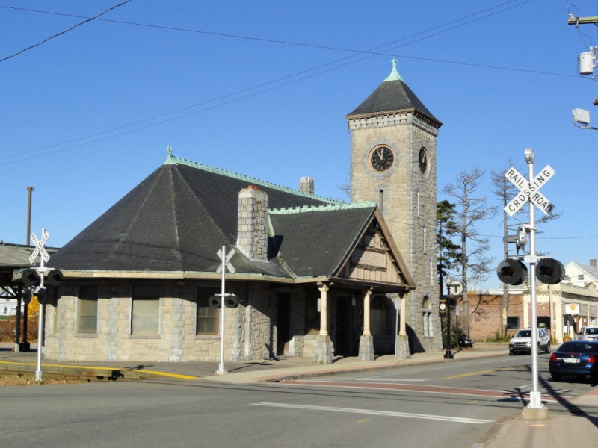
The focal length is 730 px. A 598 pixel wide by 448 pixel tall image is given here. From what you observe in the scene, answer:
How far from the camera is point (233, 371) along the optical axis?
2467cm

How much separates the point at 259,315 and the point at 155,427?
59.8 feet

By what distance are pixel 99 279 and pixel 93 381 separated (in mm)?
5810

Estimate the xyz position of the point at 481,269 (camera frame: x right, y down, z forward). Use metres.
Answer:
(14.95, 3.78, 60.06)

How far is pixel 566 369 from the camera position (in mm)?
24203

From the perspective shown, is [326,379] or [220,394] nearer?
[220,394]

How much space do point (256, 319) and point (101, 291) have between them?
20.2 feet

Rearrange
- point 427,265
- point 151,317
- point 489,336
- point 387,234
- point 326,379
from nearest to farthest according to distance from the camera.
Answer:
point 326,379 → point 151,317 → point 387,234 → point 427,265 → point 489,336

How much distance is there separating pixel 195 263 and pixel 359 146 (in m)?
20.3

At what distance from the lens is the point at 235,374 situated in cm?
2342

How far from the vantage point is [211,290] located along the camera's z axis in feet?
93.7

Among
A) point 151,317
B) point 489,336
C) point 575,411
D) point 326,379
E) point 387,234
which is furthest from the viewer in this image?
point 489,336

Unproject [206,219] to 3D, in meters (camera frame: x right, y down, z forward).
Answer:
(-3.87, -0.17, 30.67)

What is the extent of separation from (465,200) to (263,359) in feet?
116

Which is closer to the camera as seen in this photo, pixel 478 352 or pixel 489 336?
pixel 478 352

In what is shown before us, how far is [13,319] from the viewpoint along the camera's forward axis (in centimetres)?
6088

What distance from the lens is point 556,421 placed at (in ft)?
42.2

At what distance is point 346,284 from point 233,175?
29.5 ft

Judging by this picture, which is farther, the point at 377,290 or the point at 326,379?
the point at 377,290

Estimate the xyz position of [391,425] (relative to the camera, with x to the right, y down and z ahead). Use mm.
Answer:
(1583, 3454, 12539)

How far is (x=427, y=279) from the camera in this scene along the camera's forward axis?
4494 centimetres

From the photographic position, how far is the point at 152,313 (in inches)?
1097

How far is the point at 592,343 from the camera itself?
2542 centimetres
